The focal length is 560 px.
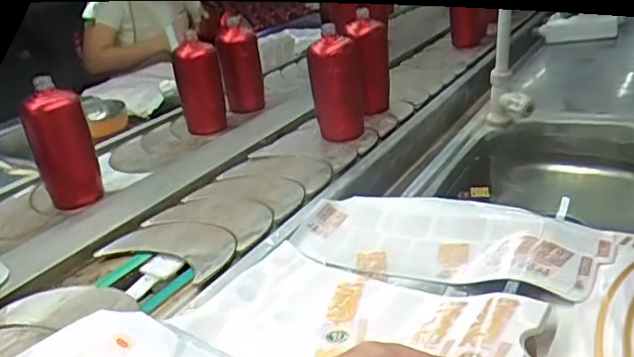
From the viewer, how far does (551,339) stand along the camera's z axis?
0.476 m

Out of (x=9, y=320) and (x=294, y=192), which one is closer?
(x=9, y=320)

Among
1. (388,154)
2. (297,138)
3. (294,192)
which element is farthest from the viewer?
(297,138)

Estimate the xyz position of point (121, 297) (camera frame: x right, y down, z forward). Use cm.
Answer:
(-21.2, 12.9, 60.5)

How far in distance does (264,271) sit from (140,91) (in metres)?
1.091

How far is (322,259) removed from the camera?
25.85 inches

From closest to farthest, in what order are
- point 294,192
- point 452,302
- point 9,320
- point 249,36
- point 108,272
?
1. point 452,302
2. point 9,320
3. point 108,272
4. point 294,192
5. point 249,36

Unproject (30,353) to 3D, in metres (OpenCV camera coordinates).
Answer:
(-0.234, 0.143, 0.456)

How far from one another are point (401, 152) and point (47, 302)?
56.1cm

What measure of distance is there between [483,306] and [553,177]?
0.483 m

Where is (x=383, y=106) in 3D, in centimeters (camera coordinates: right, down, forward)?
(12.5, -13.7, 105.5)

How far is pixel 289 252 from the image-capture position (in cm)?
65.8

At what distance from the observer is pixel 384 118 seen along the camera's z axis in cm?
105.2

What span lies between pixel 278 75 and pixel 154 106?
35.3 cm

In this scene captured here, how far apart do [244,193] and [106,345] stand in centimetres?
38.5

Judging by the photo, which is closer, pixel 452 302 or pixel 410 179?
pixel 452 302

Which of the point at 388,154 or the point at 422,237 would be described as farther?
the point at 388,154

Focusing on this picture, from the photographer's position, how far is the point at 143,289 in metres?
0.650

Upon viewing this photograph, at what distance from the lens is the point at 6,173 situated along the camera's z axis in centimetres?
110.9

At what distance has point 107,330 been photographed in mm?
491

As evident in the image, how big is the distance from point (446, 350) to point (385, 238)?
224 millimetres

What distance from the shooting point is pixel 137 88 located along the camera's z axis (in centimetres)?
156.3

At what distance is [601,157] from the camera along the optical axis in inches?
39.82
